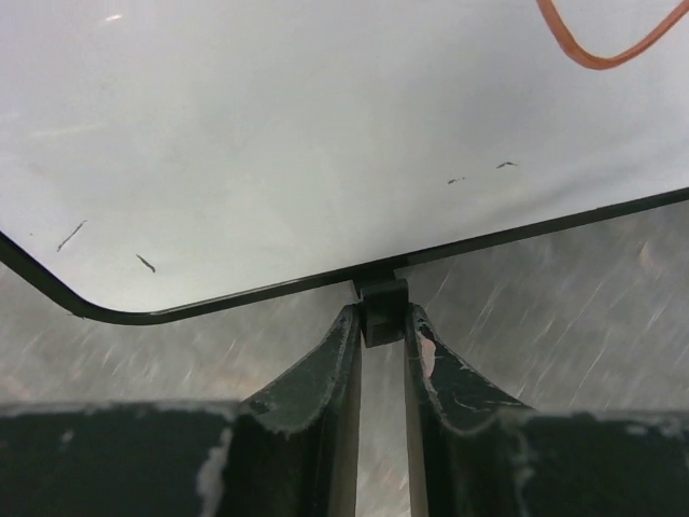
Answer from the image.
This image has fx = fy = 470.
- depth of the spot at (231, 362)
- 16.6 centimeters.
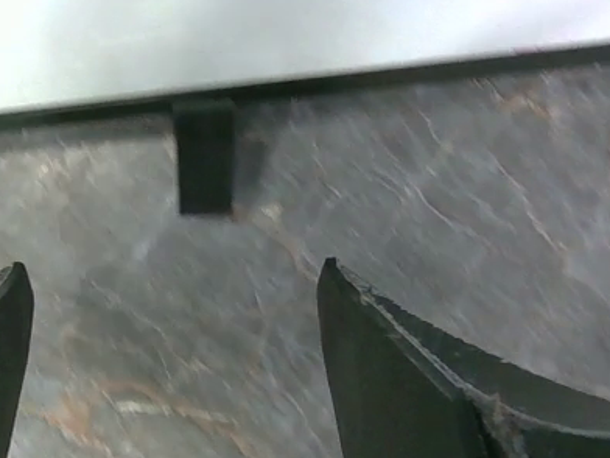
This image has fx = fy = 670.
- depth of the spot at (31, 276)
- 17.2 centimeters.
